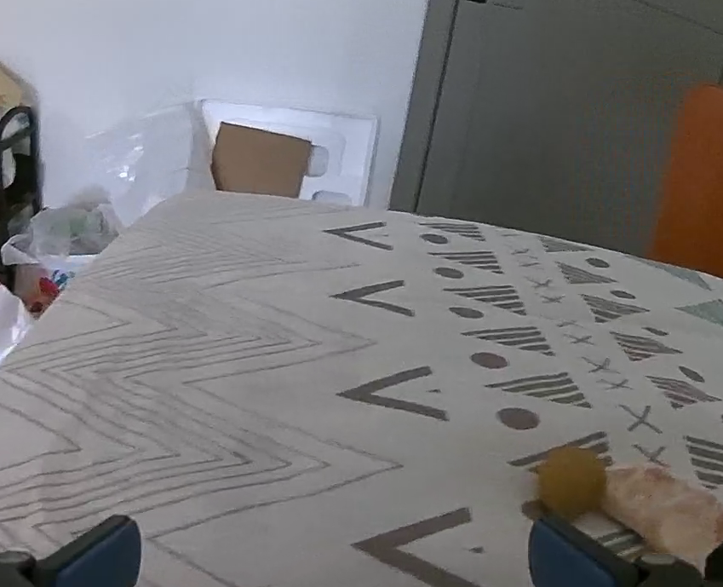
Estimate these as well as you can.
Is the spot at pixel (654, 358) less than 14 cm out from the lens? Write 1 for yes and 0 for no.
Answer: 0
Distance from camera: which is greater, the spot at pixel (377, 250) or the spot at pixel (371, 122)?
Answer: Farther: the spot at pixel (371, 122)
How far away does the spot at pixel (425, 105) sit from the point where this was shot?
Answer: Its depth is about 156.6 cm.
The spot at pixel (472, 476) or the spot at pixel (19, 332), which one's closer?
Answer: The spot at pixel (472, 476) is closer.
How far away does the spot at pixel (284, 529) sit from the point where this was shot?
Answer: It's roughly 19.0 cm from the lens.
